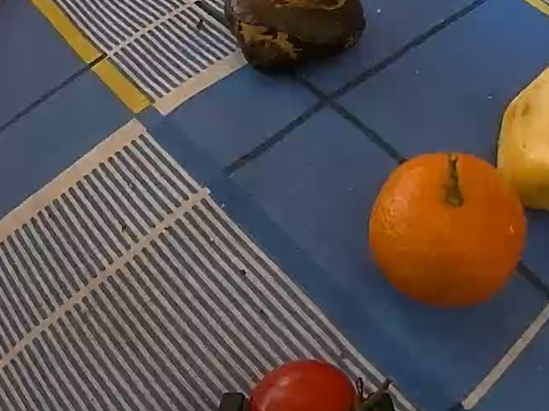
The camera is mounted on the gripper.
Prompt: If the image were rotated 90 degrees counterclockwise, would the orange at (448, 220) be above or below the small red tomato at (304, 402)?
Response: above

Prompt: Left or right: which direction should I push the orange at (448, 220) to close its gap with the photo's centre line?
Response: left

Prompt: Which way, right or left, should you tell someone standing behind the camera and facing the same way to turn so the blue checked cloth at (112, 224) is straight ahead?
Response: left

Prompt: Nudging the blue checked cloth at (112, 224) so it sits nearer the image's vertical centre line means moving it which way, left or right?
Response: right

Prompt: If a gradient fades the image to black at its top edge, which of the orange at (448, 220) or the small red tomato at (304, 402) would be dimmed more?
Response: the orange

